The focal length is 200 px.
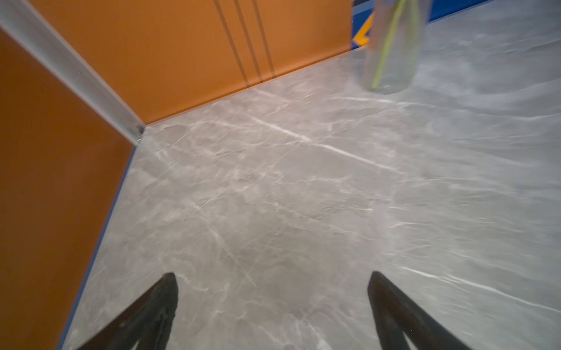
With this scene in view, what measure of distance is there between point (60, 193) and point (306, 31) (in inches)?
23.23

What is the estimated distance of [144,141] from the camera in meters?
0.490

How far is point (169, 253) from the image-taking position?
0.974 ft

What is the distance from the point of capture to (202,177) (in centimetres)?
36.6

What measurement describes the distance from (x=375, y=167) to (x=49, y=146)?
22.54 inches

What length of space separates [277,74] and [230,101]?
143mm

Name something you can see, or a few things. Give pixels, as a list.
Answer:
- clear glass vase (393,51)

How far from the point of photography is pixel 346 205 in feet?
0.863

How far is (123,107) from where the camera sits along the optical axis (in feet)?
1.684

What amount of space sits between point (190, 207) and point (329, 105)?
310 mm

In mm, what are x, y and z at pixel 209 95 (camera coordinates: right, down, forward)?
(-172, -193, 536)

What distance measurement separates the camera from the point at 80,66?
429 millimetres

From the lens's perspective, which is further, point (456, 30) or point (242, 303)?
point (456, 30)

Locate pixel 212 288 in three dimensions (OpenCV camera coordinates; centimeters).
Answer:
(-7.7, 14.0, 25.2)

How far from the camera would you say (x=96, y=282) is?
11.99 inches

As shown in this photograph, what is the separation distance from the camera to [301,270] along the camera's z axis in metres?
0.235

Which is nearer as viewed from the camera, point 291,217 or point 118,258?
point 291,217

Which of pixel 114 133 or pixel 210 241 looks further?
pixel 114 133
